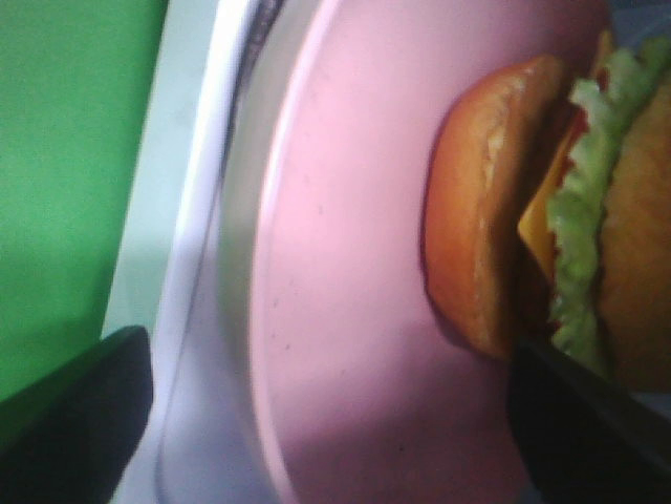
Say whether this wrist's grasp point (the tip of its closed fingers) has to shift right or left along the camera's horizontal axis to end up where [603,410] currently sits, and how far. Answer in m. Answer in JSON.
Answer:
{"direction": "right", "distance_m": 0.045}

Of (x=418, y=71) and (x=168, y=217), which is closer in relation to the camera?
(x=168, y=217)

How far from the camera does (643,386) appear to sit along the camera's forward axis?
14.9 cm

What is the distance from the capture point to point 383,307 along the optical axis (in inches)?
6.82

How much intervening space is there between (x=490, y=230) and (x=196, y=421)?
10.1 centimetres

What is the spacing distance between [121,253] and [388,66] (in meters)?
0.091

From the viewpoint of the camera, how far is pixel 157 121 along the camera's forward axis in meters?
0.136

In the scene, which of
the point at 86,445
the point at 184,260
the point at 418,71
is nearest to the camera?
the point at 86,445

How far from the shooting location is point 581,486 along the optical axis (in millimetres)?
94

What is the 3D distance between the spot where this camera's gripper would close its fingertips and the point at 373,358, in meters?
0.053

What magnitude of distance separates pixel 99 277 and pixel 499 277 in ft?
0.402

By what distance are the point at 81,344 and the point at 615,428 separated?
13.7 centimetres

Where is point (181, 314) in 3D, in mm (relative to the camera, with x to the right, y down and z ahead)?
(-38, 20, 129)

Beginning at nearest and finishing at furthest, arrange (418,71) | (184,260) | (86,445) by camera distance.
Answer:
1. (86,445)
2. (184,260)
3. (418,71)

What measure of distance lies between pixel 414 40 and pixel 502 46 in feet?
0.140

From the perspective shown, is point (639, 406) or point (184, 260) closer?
point (639, 406)

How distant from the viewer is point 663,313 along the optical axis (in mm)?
132

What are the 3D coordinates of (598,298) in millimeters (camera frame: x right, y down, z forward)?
(70, 18, 142)

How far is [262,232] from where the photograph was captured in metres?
0.093

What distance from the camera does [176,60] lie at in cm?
13.4

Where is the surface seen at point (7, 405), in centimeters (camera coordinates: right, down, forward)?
(-5.0, 2.6, 8.0)

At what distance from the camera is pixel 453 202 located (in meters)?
0.166

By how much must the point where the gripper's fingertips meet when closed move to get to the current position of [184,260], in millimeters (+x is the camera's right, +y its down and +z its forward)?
(-37, -25, 7)

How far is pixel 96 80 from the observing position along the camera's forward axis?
0.147 meters

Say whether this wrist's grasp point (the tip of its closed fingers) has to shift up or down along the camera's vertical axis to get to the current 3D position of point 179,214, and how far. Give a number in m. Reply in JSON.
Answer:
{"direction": "up", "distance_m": 0.036}

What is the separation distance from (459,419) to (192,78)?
0.148 meters

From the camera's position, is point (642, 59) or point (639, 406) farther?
point (642, 59)
